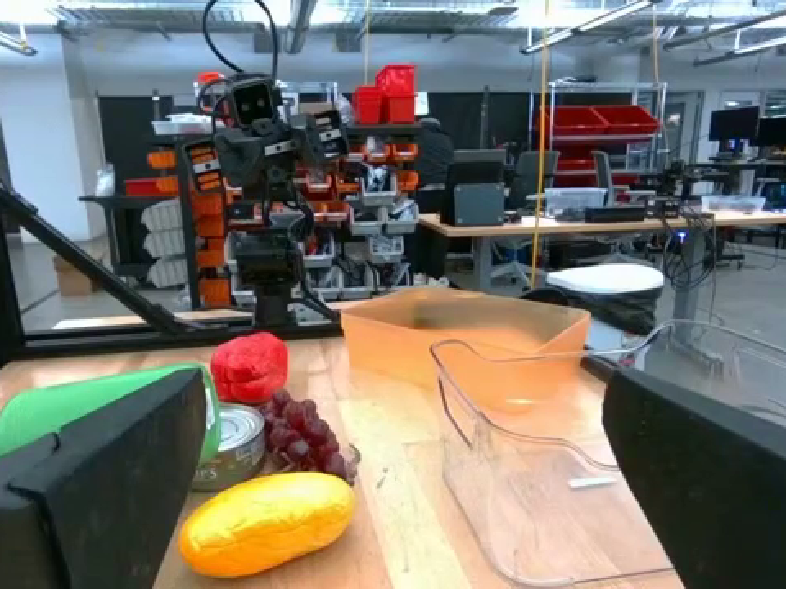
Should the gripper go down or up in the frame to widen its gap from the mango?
up
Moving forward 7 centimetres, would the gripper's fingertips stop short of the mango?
yep
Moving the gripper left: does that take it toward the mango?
yep
